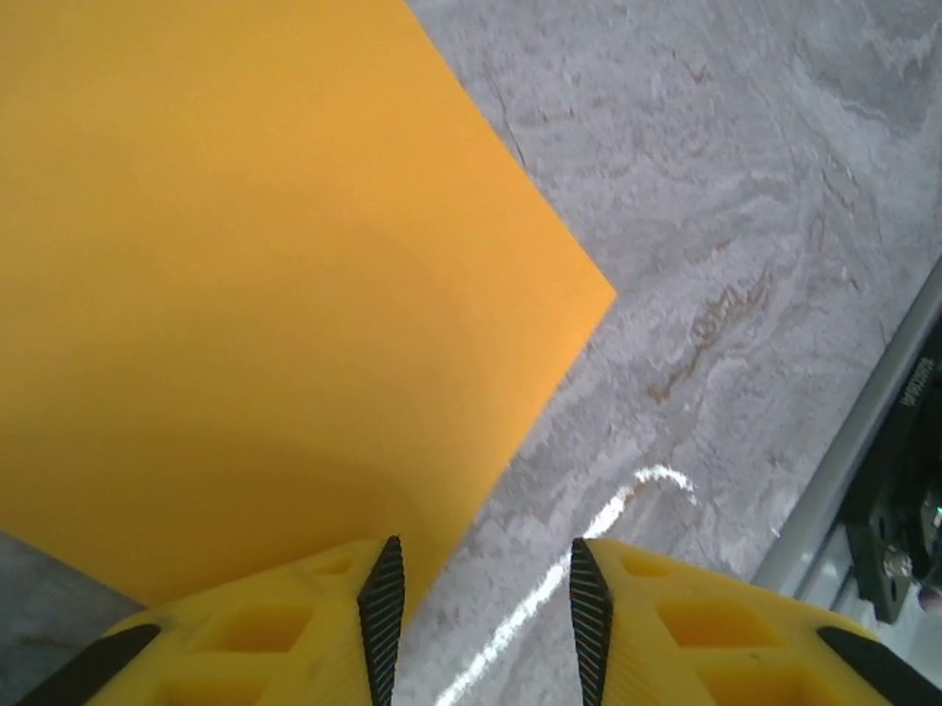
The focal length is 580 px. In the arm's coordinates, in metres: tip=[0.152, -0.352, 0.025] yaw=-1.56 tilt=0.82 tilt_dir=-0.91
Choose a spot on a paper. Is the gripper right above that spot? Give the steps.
Paper: at (265, 265)
Going straight down, the gripper lands at: (435, 549)
Error right in the image ~ -0.030 m
Error up in the image ~ 0.048 m
Image right, in the arm's axes = (cos(yaw), sin(yaw)) = (cos(-1.56), sin(-1.56)) = (0.011, -1.000)
Image up, in the arm's axes = (-sin(yaw), cos(yaw)) = (1.000, 0.011)
Move = error right * image right + error up * image up = -0.030 * (0.011, -1.000) + 0.048 * (1.000, 0.011) = (0.048, 0.031) m
Goal = tip + move = (0.152, -0.352) + (0.048, 0.031) = (0.200, -0.321) m
Length of the move = sqrt(0.048**2 + 0.031**2) = 0.057 m
Lined up (within 0.02 m)? 0.057 >= 0.02, so no
